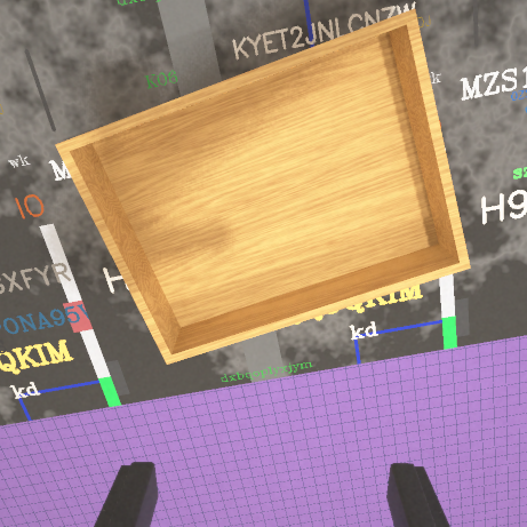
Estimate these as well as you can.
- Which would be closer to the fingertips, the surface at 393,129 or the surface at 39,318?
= surface at 393,129
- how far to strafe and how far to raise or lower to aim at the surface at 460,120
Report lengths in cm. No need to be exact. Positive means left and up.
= (-15, 6)
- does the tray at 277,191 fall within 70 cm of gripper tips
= yes
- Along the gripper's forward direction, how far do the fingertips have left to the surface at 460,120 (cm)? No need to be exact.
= 30
